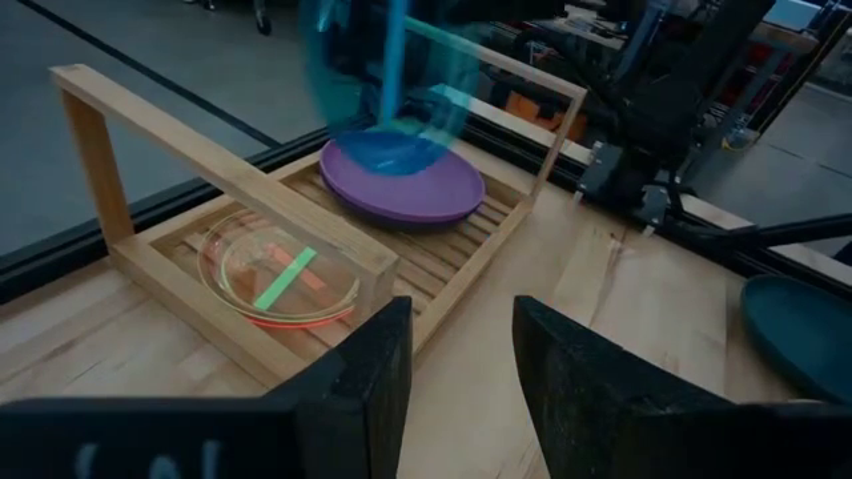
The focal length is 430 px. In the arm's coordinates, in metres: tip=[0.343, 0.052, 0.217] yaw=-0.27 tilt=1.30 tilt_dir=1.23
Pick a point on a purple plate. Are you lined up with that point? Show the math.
Purple plate: pixel (401, 188)
Where the gripper would land, going straight down: below the picture
Error right in the picture ≈ 0.001 m
Error up in the picture ≈ 0.395 m
Picture right, in the arm's axes = (cos(yaw), sin(yaw)) = (cos(-0.27), sin(-0.27)) = (0.964, -0.267)
Picture up, in the arm's axes = (-sin(yaw), cos(yaw)) = (0.267, 0.964)
Move = error right × picture right + error up × picture up = 0.001 × (0.964, -0.267) + 0.395 × (0.267, 0.964) = (0.106, 0.381) m
New position = tip + move = (0.343, 0.052) + (0.106, 0.381) = (0.449, 0.433) m
Length of the move = √(0.106² + 0.381²) = 0.395 m
Lined up (within 0.02 m)? 0.395 ≥ 0.02, so no
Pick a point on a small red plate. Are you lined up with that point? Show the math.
Small red plate: pixel (281, 272)
Where the gripper would land, going straight down: below the picture
Error right in the picture ≈ -0.098 m
Error up in the picture ≈ 0.228 m
Picture right, in the arm's axes = (cos(yaw), sin(yaw)) = (cos(-0.27), sin(-0.27)) = (0.964, -0.267)
Picture up, in the arm's axes = (-sin(yaw), cos(yaw)) = (0.267, 0.964)
Move = error right × picture right + error up × picture up = -0.098 × (0.964, -0.267) + 0.228 × (0.267, 0.964) = (-0.034, 0.246) m
New position = tip + move = (0.343, 0.052) + (-0.034, 0.246) = (0.309, 0.298) m
Length of the move = √((-0.034)² + 0.246²) = 0.248 m
Lined up (within 0.02 m)? 0.248 ≥ 0.02, so no
